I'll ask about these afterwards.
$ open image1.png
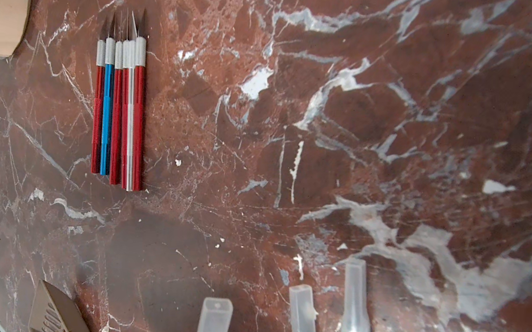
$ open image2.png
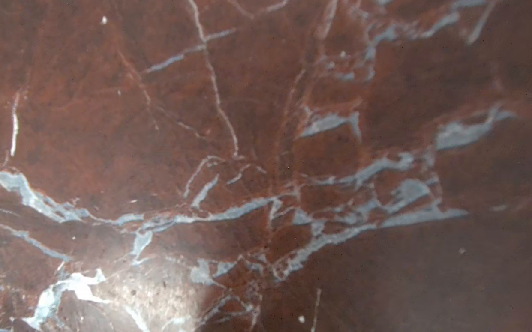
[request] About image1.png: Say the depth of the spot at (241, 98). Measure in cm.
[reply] The distance from the camera to the spot at (241, 98) is 18.5 cm.
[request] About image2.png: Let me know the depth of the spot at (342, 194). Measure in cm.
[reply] The camera depth at the spot at (342, 194) is 9.2 cm.
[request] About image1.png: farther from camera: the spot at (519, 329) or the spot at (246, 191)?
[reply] Between the spot at (519, 329) and the spot at (246, 191), the more distant from the lens is the spot at (246, 191).
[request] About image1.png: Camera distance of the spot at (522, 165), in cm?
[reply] The estimated depth of the spot at (522, 165) from the camera is 12.5 cm.
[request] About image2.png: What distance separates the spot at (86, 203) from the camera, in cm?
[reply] Along the camera's viewing axis, the spot at (86, 203) is 9.1 cm out.
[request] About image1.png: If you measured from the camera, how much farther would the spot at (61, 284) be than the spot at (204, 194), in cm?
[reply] The depth gap between the spot at (204, 194) and the farther spot at (61, 284) is 10.1 cm.
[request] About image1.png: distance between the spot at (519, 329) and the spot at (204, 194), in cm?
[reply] The real-world distance between the spot at (519, 329) and the spot at (204, 194) is approximately 16.1 cm.
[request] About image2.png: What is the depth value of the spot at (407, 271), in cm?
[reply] The camera is separated from the spot at (407, 271) by 9.5 cm.
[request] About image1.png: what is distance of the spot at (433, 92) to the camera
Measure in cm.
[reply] Relative to the camera, the spot at (433, 92) sits at a depth of 13.9 cm.
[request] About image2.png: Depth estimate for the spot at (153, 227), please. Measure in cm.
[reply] The z-distance from the camera to the spot at (153, 227) is 9.2 cm.
